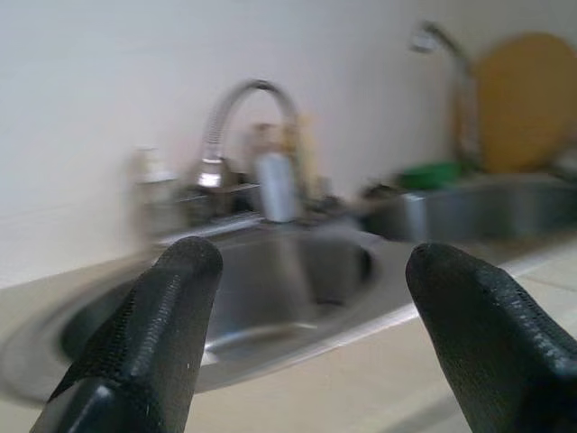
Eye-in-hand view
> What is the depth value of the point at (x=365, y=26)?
About 81.1 cm
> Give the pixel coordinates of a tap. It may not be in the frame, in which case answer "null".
(x=217, y=122)
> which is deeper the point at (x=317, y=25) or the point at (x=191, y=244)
The point at (x=317, y=25)
